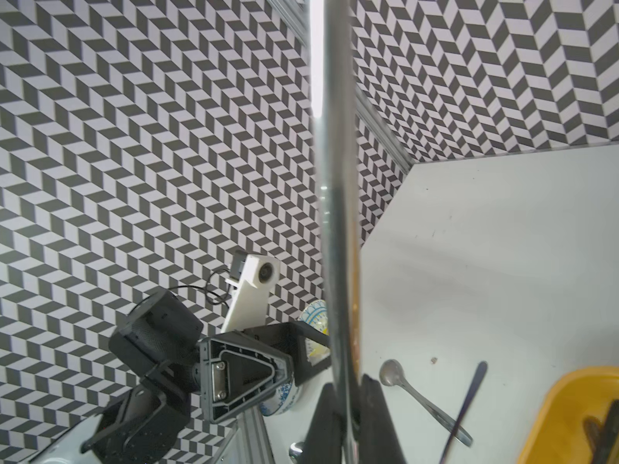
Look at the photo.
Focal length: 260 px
Q1. Where along the depth axis is the spot at column 613, row 38, counting from the camera?
A1. ~26.5 centimetres.

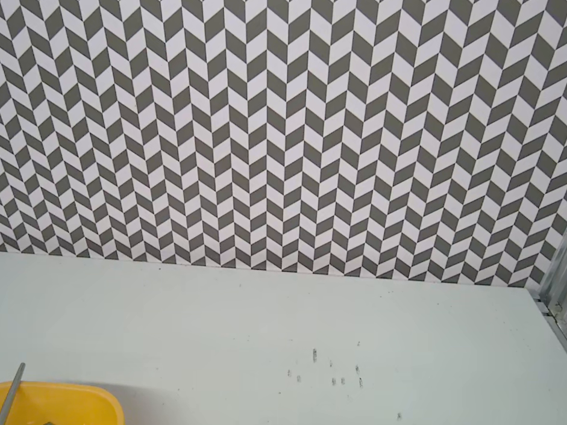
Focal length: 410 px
Q2. Where along the depth axis is the spot at column 536, row 269, counting from the camera?
A2. ~62.6 centimetres.

